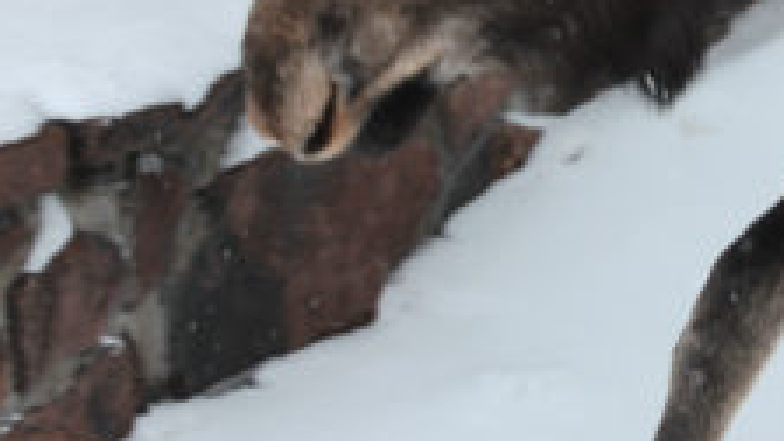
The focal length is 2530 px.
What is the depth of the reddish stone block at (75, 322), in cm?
461.3
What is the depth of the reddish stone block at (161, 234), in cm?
479.3
